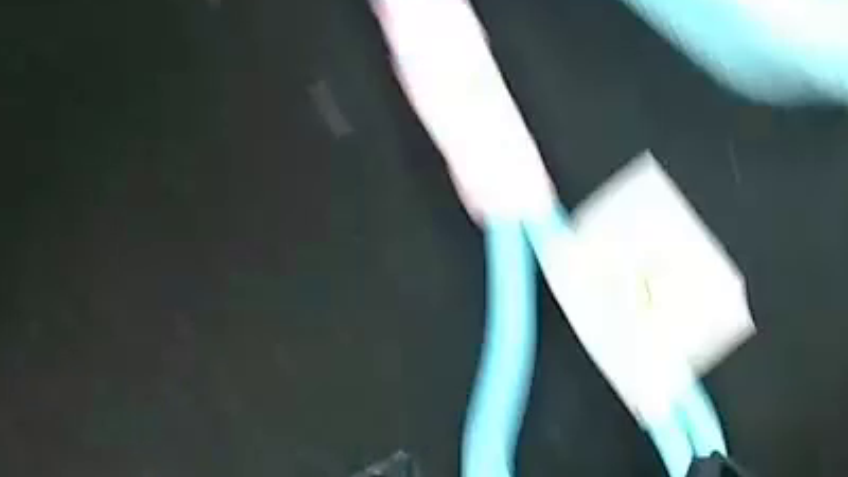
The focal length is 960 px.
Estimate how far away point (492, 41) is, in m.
0.163
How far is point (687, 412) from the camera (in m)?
0.185
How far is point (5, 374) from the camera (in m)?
0.176
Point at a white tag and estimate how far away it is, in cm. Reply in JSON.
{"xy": [649, 287], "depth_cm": 17.8}
